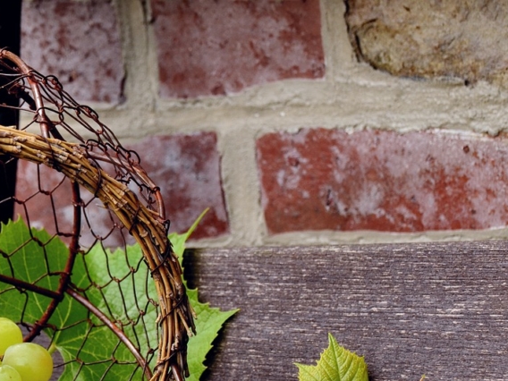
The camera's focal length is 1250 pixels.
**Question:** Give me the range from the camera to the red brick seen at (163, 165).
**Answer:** Close to 786 mm.

